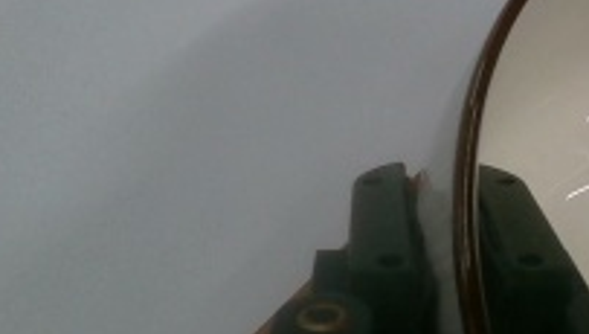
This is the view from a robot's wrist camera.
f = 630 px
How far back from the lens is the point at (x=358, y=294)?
73 millimetres
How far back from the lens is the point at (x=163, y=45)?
141 millimetres
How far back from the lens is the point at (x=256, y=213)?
131 millimetres
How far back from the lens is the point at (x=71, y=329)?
118 millimetres
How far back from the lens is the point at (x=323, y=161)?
138 millimetres
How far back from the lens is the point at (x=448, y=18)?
158 millimetres
